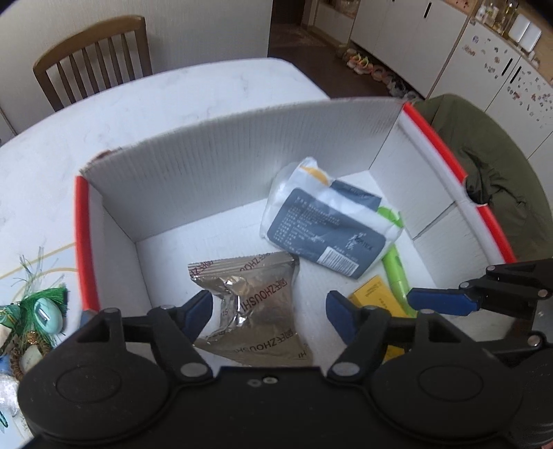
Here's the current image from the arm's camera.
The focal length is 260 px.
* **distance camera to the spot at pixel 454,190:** 18.0 cm
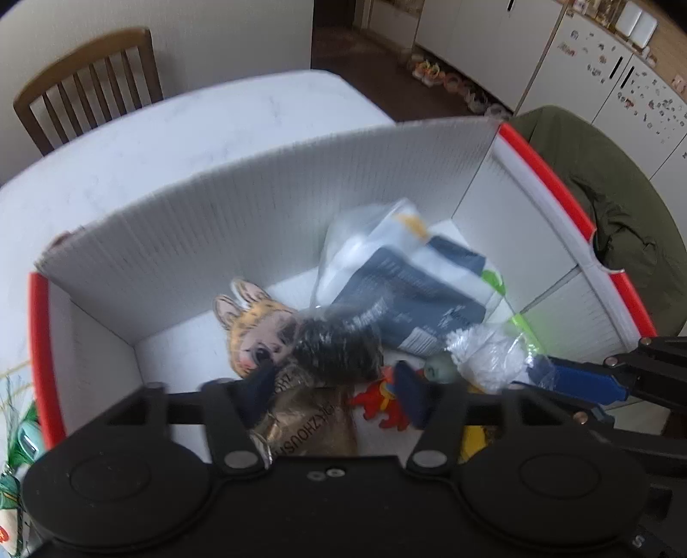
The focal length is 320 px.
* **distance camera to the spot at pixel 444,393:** 9.8 cm
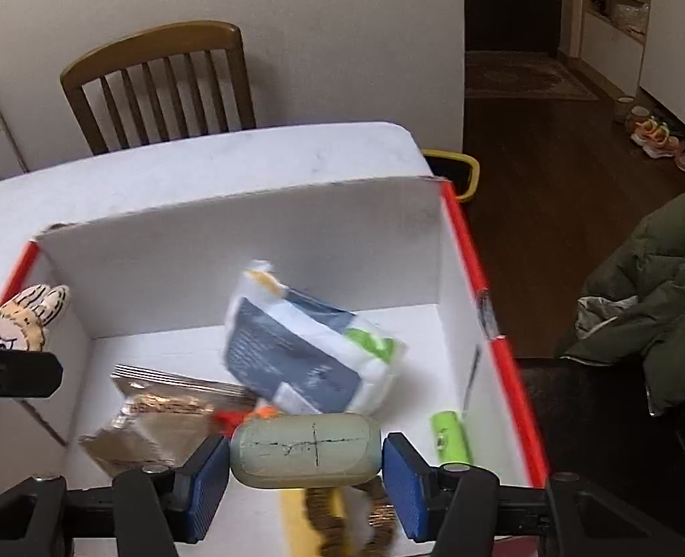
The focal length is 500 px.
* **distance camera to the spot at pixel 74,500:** 7.7 cm
